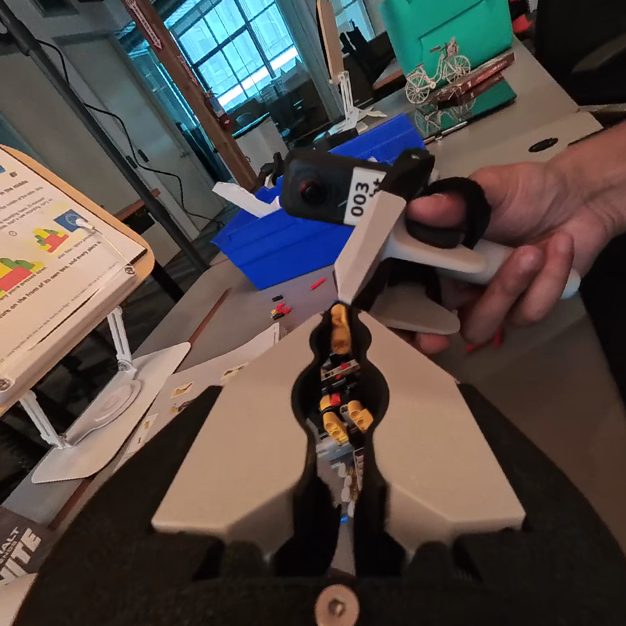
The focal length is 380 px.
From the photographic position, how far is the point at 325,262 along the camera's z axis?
0.55m

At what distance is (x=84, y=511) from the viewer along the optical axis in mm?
66

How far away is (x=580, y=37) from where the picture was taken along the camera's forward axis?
1000mm

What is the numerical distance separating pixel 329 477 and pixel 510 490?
20.9 cm

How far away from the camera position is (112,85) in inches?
201.18

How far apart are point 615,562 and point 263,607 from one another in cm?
5.4

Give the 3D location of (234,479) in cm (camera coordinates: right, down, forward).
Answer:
(-1.4, 3.2, 7.0)

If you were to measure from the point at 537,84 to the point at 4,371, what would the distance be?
0.93 metres

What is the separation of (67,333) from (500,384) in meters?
0.42

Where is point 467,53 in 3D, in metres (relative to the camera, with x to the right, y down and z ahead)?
(0.453, -0.731, 1.117)

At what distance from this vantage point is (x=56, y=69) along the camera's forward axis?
0.72m

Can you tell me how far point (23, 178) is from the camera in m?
0.51

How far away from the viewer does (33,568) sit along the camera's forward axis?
1.111 feet

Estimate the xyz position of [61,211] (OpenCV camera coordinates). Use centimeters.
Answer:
(-30.9, -12.1, 51.6)

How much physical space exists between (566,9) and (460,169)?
33.80 inches

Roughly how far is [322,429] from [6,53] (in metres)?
5.44

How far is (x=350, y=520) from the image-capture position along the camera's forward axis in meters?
0.22

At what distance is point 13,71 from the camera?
416.7 cm
